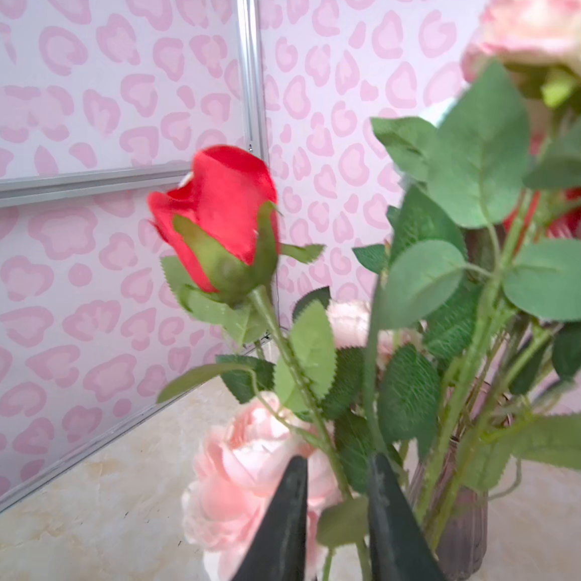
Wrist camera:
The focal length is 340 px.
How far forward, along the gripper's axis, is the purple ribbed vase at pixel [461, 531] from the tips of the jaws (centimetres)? 15.0 cm
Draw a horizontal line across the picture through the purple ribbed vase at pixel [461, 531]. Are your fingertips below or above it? above
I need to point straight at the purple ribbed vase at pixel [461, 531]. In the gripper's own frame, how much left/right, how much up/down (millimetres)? right by 141 mm, then down by 306 mm
